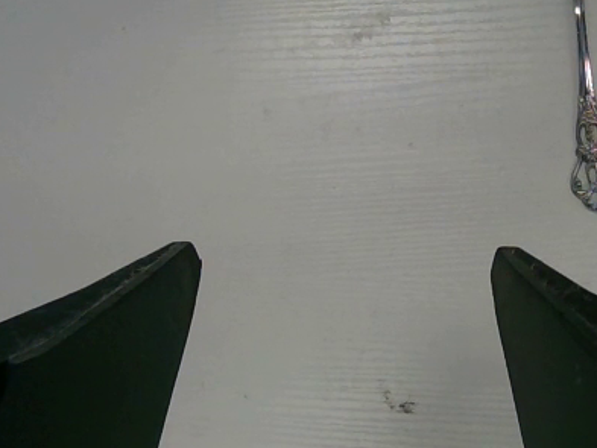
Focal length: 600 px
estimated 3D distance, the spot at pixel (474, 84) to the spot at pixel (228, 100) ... 12 cm
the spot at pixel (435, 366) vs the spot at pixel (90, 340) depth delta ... 19 cm
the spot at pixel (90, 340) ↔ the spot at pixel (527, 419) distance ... 8 cm
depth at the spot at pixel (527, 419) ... 12 cm
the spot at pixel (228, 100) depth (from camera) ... 31 cm
